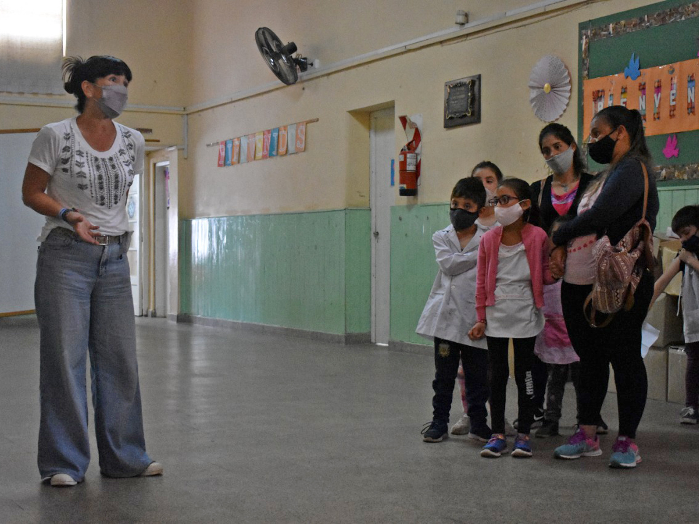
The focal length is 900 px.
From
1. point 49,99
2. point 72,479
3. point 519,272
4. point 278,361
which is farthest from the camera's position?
point 49,99

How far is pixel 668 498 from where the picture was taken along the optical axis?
2.83 m

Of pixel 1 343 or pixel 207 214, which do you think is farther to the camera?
pixel 207 214

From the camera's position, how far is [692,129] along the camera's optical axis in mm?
5067

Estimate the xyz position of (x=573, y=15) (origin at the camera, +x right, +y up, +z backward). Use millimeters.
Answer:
(1448, 1594, -5856)

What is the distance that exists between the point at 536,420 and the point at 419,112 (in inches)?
149

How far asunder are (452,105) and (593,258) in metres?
3.81

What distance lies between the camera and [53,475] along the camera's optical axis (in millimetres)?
2947

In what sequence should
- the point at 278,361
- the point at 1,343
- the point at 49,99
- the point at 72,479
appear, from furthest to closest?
1. the point at 49,99
2. the point at 1,343
3. the point at 278,361
4. the point at 72,479

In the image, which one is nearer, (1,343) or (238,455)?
(238,455)

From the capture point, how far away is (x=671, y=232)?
4.72 m

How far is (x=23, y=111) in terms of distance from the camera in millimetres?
10204

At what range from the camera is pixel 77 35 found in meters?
10.5

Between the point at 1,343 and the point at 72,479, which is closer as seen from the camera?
the point at 72,479

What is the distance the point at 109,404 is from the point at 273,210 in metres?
6.31

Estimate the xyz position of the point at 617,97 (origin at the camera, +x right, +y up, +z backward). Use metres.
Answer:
(1.62, 1.00, -5.51)

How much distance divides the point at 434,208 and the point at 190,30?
17.6ft

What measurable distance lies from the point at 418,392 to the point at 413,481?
208cm

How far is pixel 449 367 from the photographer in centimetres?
375

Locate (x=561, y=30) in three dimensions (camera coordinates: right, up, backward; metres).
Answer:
(1.39, 1.52, -5.95)

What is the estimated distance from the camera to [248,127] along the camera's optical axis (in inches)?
384

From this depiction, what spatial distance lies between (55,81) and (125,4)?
1272 millimetres

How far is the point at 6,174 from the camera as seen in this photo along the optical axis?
10.1m
